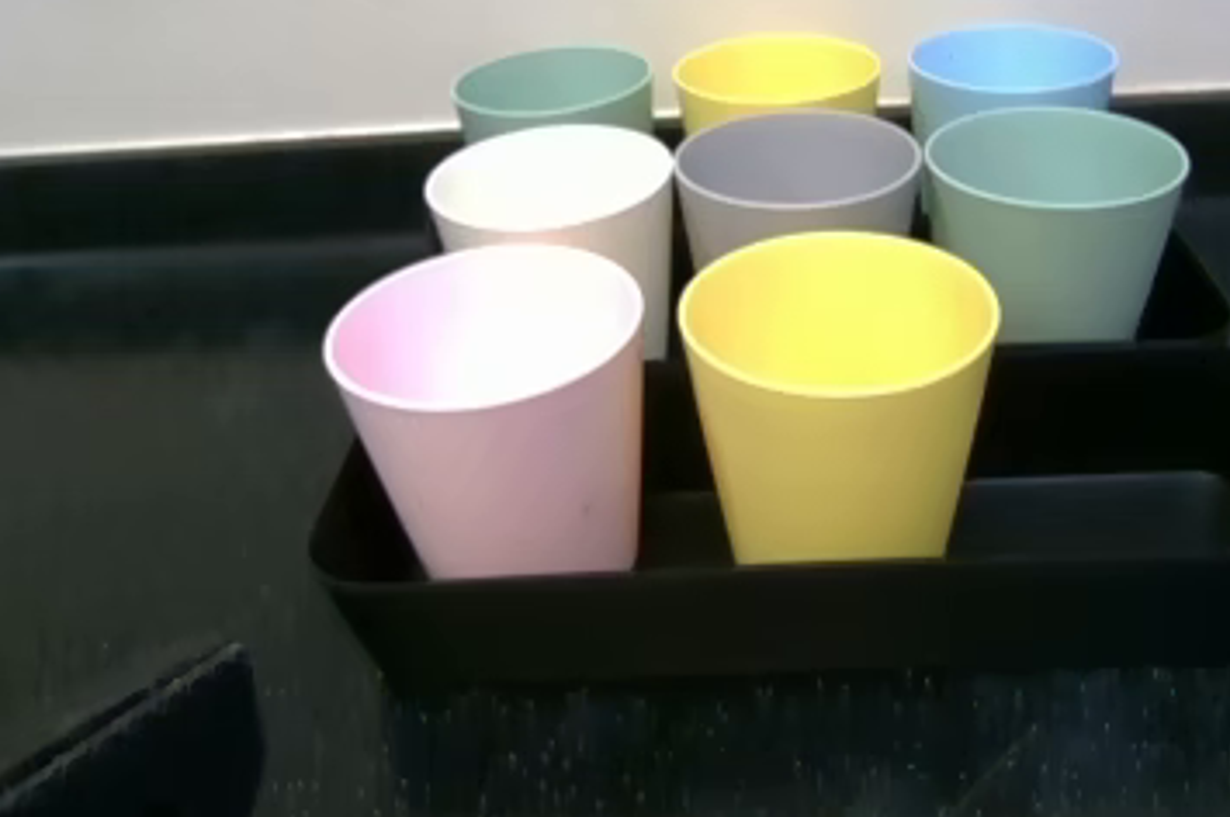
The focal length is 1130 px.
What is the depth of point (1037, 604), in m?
0.26
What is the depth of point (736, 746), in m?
0.27
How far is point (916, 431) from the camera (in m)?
0.25
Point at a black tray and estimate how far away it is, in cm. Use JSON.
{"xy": [1176, 500], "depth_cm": 33.1}
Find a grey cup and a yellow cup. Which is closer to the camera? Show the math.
Grey cup: at (798, 171), depth ≈ 37.3 cm
Yellow cup: at (836, 323), depth ≈ 30.3 cm
Comparison: 30.3 < 37.3
Answer: yellow cup
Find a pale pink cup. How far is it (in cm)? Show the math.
Location: (483, 347)
Endpoints: (483, 247), (483, 576)
Size in pixels = 576 − 247 = 329 px
Real size ≈ 8.6 cm
Distance = focal length × real size ÷ size in pixels = 1130 × 8.6 ÷ 329 = 29.5 cm
